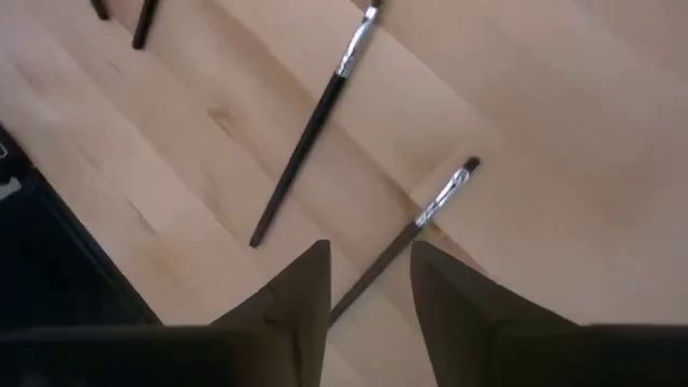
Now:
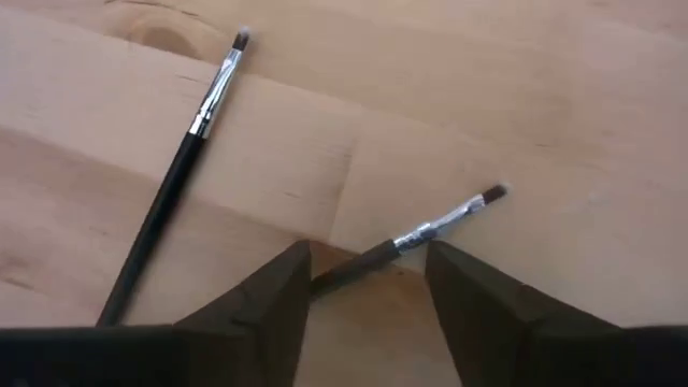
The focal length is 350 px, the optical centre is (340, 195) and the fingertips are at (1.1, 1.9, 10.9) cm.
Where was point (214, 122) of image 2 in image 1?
[353, 66]
